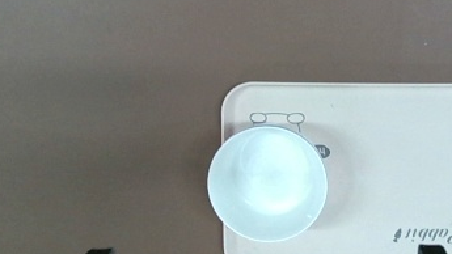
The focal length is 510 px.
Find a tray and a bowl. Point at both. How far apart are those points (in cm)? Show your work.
Tray: at (429, 151), depth ≈ 55.5 cm
Bowl: at (265, 185), depth ≈ 54.5 cm
Gap across the image ≈ 18.2 cm
Depth gap = 55.5 - 54.5 = 1.0 cm
Total distance = sqrt(gap across the image^2 + depth gap^2) = sqrt(18.2^2 + 1.0^2) = 18.2 cm
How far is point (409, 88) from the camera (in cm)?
54.9
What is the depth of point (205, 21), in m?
0.547
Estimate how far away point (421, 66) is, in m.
0.547
